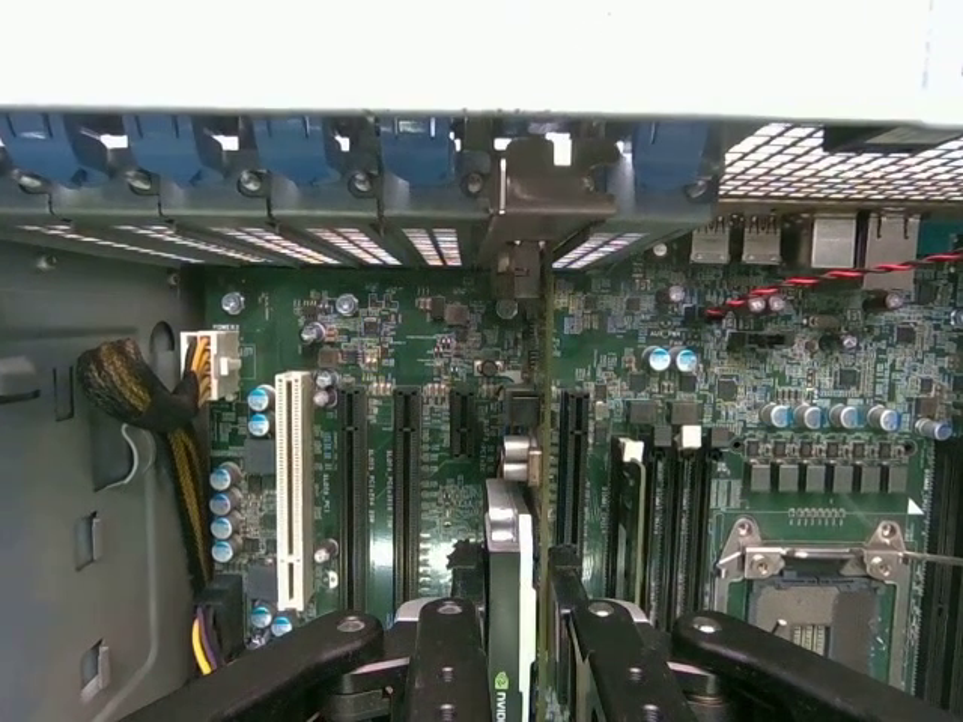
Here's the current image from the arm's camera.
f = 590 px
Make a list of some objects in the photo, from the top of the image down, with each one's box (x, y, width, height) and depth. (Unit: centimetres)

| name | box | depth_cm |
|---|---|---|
| blue plastic clip | [0, 111, 108, 77] | 9.5 |
| blue plastic clip | [123, 114, 103, 73] | 9.7 |
| blue plastic clip | [253, 116, 89, 69] | 9.6 |
| blue plastic clip | [381, 117, 75, 70] | 9.6 |
| blue plastic clip | [632, 122, 77, 69] | 9.6 |
| red and black wire | [706, 250, 257, 70] | 17.5 |
| green motherboard | [206, 251, 749, 438] | 21.9 |
| black cable bundle | [78, 338, 134, 255] | 15.2 |

